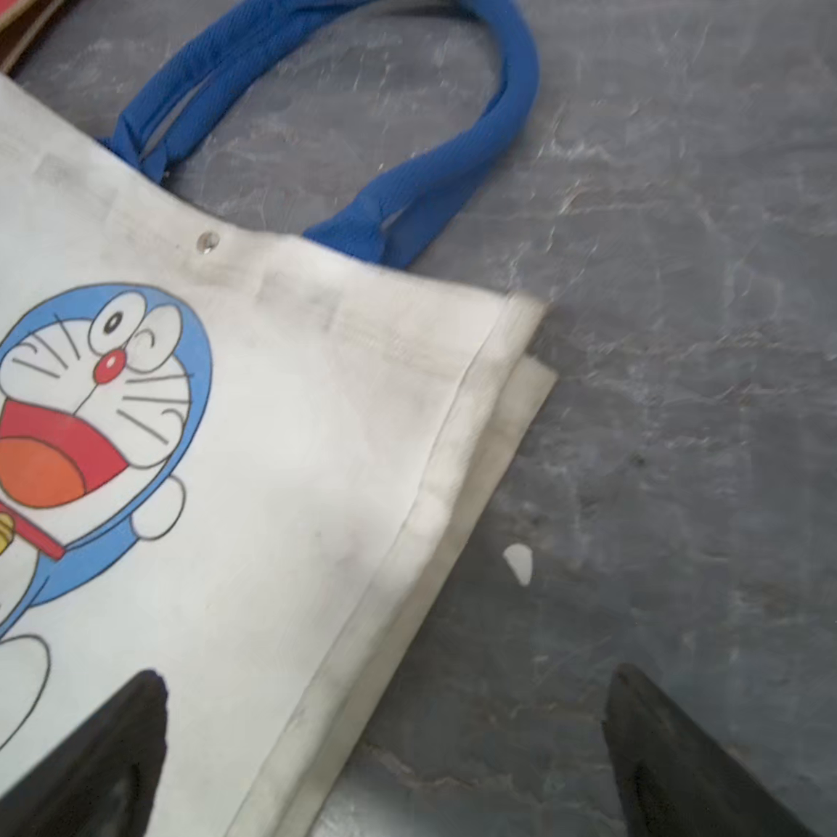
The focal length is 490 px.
(1) Q: how far are the fingertips from the blue handle?
Solution: About 166 mm
(2) How far do the arm's fingertips sit from the canvas bag near x=224, y=536?
Solution: About 93 mm
